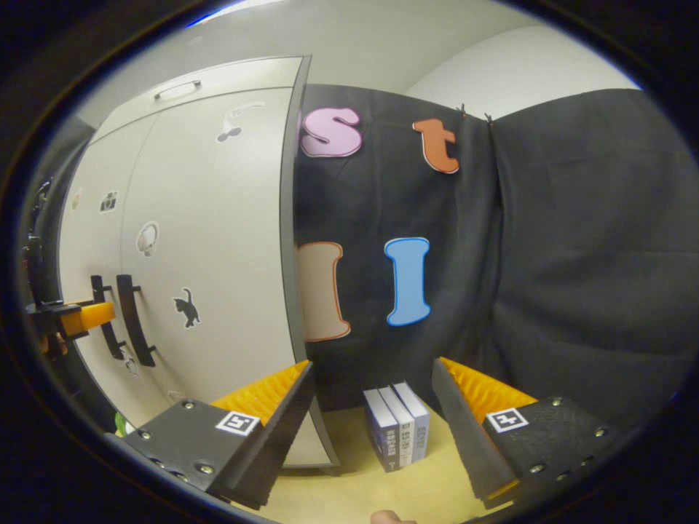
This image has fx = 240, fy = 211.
**depth check: point 440,172 beyond point 258,212?**
yep

**Find the depth of point 500,374.**
73.0 centimetres

**How far back from the lens is point 317,175?**
60.2 centimetres

